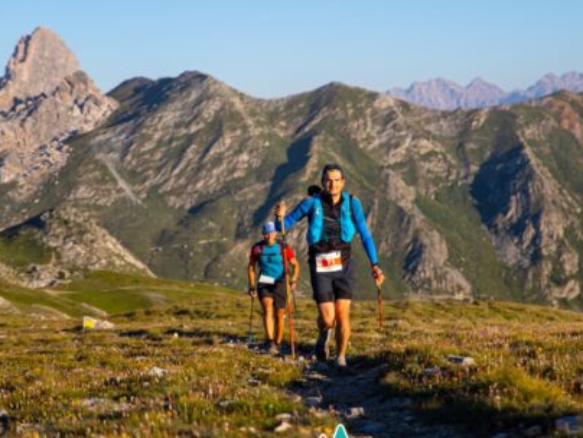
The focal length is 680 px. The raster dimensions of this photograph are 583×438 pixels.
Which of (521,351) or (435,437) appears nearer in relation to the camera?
(435,437)

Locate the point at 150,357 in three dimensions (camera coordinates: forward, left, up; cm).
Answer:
(1841, 373, -369)

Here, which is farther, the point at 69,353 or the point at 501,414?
the point at 69,353

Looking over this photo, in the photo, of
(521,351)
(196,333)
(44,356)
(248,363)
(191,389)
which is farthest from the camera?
(196,333)

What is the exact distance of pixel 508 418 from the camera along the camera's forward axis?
28.5 feet

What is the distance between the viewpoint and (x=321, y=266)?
50.0ft

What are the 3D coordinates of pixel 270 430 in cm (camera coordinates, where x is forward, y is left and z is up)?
(888, 27, -273)

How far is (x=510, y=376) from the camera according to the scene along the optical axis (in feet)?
32.7

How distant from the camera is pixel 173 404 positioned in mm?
10143

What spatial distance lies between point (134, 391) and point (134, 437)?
387cm

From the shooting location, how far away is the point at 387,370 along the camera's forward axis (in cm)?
1313

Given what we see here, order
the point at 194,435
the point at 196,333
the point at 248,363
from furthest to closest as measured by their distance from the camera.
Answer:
the point at 196,333 > the point at 248,363 > the point at 194,435

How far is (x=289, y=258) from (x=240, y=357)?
437 centimetres

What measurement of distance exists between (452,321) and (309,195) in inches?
1176

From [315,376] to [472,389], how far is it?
193 inches

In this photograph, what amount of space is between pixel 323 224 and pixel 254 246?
6324 mm

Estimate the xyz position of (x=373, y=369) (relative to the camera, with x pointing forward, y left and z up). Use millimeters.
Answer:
(14590, -1757, -3232)

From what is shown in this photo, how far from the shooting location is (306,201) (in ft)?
50.9

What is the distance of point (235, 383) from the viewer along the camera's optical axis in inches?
487

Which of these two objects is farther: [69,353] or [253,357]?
[69,353]

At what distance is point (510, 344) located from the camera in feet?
49.5

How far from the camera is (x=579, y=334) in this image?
1739 centimetres

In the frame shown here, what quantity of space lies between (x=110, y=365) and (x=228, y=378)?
547cm
